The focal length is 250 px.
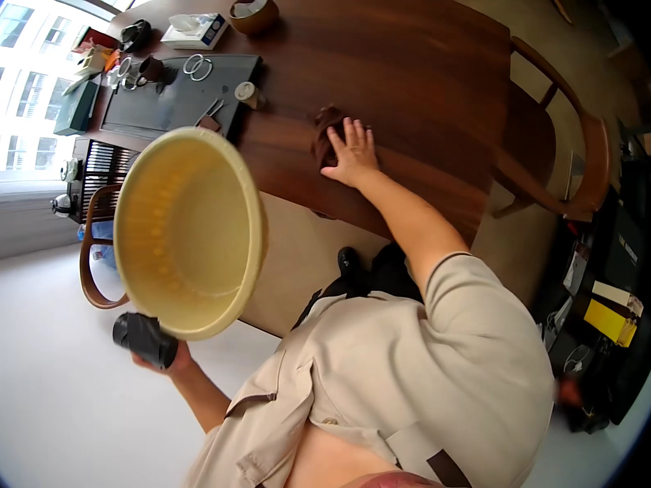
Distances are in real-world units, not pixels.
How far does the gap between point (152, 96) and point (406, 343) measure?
1.011 meters

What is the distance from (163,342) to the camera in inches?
11.85

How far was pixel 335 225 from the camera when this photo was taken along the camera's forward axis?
1413 millimetres

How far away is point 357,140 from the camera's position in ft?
1.723

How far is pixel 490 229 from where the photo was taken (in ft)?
3.862

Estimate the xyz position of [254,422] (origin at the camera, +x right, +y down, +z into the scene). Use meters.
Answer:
(-0.073, 0.194, 0.212)

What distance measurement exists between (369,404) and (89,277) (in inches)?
63.32

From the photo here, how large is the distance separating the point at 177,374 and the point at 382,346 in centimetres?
36.5

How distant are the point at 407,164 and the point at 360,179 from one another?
129 millimetres

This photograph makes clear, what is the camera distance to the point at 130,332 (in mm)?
278

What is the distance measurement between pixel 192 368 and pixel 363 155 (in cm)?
54.8

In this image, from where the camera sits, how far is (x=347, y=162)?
510 millimetres

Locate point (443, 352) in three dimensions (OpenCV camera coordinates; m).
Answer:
(0.099, 0.089, 0.177)

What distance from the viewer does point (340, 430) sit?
6.00 inches

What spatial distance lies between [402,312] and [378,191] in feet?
0.811

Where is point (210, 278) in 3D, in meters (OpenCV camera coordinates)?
(-0.247, 0.075, 0.498)

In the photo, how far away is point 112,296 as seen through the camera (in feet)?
3.247

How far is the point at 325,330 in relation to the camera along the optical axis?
12.07 inches
